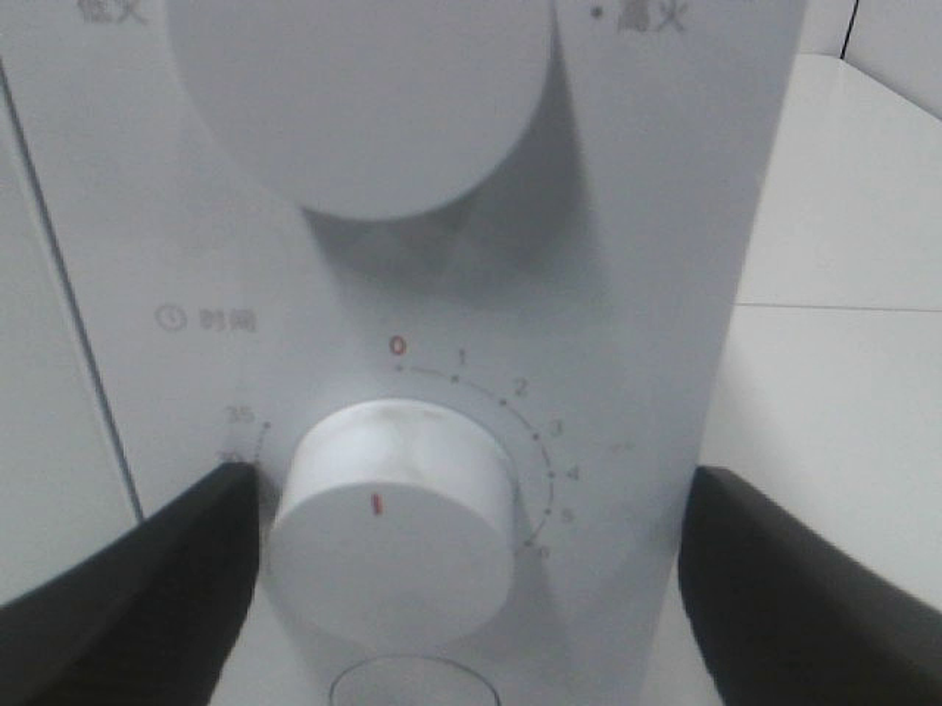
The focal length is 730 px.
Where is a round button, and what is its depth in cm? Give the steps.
Location: (371, 109)
Opposite edges: (199, 109), (535, 109)
Size in pixels = 535 - 199 = 336 px
Physical size ≈ 3.3 cm
Distance from the camera = focal length * physical size / size in pixels = 730 * 3.3 / 336 = 7.2 cm
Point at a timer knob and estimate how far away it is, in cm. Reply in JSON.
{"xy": [390, 544], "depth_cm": 10.5}
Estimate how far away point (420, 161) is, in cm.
7.6
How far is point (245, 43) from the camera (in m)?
0.07
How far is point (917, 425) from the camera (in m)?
0.29
